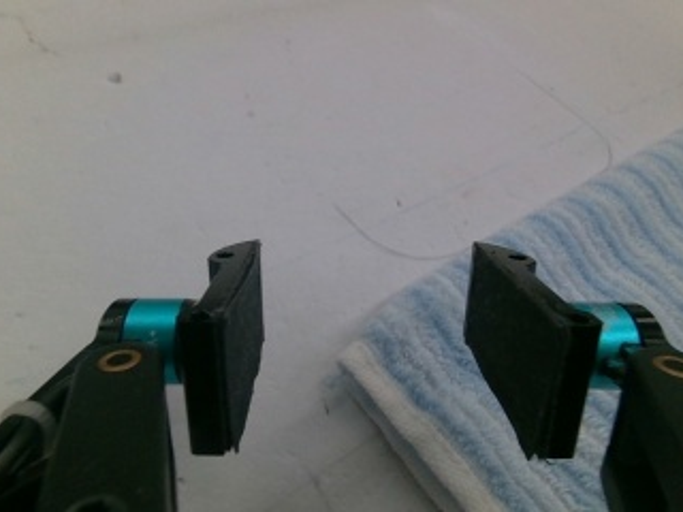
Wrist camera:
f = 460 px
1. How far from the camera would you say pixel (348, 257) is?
The camera is 15.3 centimetres from pixel (348, 257).
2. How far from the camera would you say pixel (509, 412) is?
The camera is 8.6 centimetres from pixel (509, 412).
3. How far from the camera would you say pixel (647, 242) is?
The camera is 17.9 centimetres from pixel (647, 242).
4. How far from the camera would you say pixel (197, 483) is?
The camera is 10.5 centimetres from pixel (197, 483).
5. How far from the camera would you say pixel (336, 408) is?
The camera is 12.2 centimetres from pixel (336, 408).
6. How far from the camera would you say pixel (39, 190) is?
The camera is 14.6 centimetres from pixel (39, 190).
